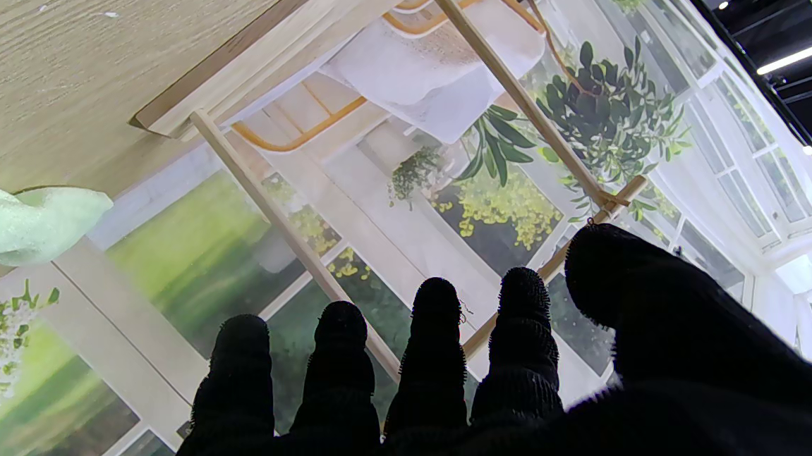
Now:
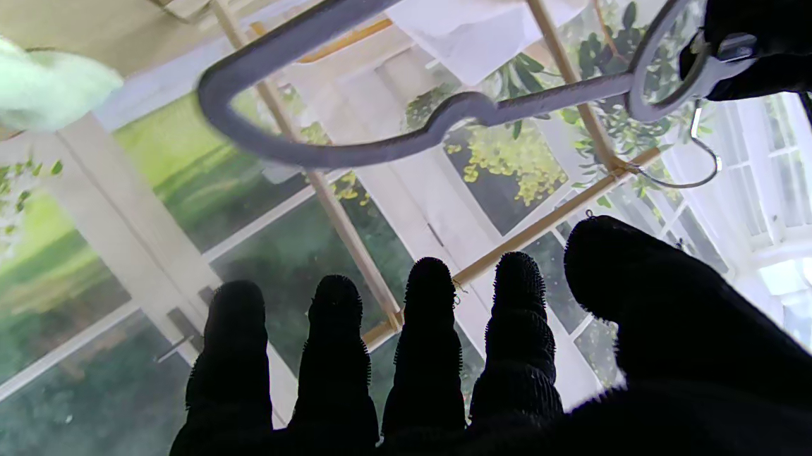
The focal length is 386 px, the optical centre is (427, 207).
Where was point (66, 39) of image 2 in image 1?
[54, 175]
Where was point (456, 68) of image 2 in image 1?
[433, 130]
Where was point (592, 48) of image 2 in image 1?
[558, 89]
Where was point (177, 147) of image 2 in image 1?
[172, 254]
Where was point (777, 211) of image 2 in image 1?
[775, 208]
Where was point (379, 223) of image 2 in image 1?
[384, 294]
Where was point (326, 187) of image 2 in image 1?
[323, 271]
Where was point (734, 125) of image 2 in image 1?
[711, 135]
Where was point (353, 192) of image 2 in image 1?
[352, 267]
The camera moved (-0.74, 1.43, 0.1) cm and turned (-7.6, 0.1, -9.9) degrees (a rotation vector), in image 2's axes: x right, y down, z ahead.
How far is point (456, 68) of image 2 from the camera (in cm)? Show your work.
In image 1: (433, 130)
Lens distortion: small
With the camera's turn undone = (433, 130) rotated by (7.6, -0.1, 9.9) degrees = (451, 77)
Parallax in y = 77 - 68 = 9 px, too small to triangulate
Depth ≈ 58.6 cm
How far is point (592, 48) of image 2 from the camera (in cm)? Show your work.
In image 1: (558, 89)
Lens distortion: small
With the camera's turn undone = (558, 89) rotated by (7.6, -0.1, 9.9) degrees = (587, 57)
Parallax in y = 57 - 48 = 9 px, too small to triangulate
Depth ≈ 66.8 cm
